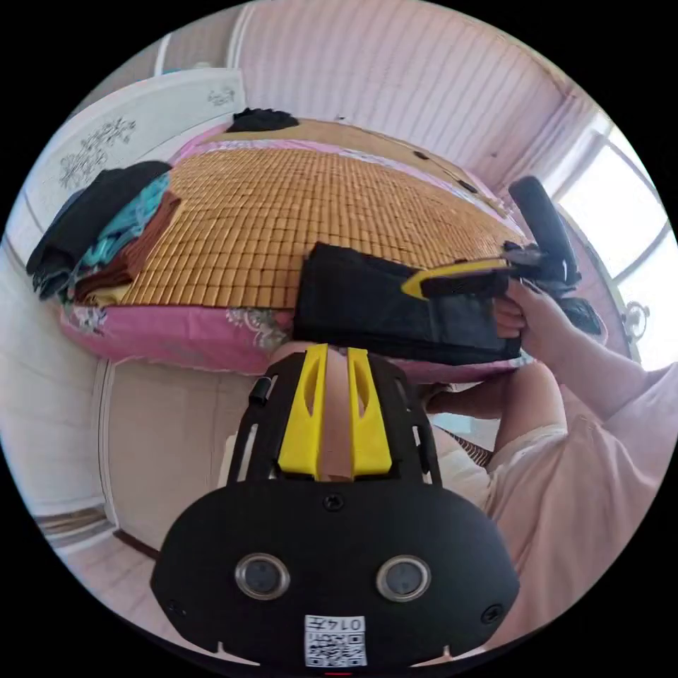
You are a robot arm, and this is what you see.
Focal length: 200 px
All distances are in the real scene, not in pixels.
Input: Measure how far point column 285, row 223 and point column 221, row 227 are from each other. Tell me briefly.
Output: About 14.3 centimetres.
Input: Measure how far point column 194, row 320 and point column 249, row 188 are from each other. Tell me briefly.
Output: About 40.8 centimetres.
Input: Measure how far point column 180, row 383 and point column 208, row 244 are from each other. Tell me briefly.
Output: About 61.9 centimetres.
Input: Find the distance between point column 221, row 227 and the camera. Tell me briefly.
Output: Somewhere near 33.7 centimetres.
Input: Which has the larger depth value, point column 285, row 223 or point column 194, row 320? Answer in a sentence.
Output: Point column 285, row 223 is deeper.
